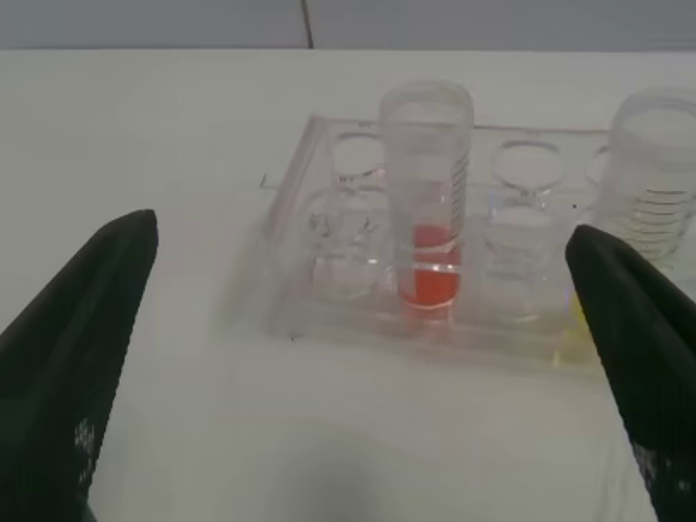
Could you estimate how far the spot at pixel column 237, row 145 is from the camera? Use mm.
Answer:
371 millimetres.
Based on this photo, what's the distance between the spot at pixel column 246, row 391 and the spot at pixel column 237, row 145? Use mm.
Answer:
182 millimetres.
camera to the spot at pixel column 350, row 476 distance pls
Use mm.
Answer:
228 millimetres.
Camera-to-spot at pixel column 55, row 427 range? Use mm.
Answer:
73 millimetres.
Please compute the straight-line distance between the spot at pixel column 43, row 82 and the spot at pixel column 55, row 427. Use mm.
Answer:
475 millimetres.
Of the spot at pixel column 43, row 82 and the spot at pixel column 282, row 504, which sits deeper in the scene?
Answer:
The spot at pixel column 43, row 82.
